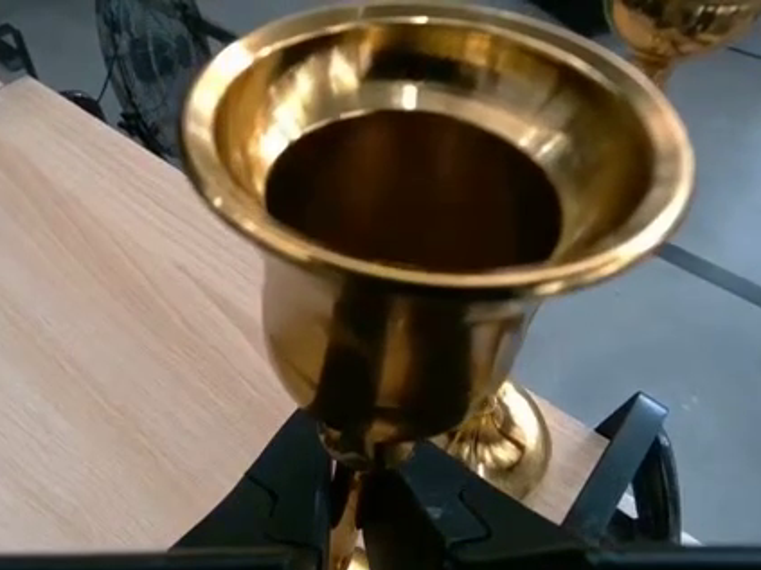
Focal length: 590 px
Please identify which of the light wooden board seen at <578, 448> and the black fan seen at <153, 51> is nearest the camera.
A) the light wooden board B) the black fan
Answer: A
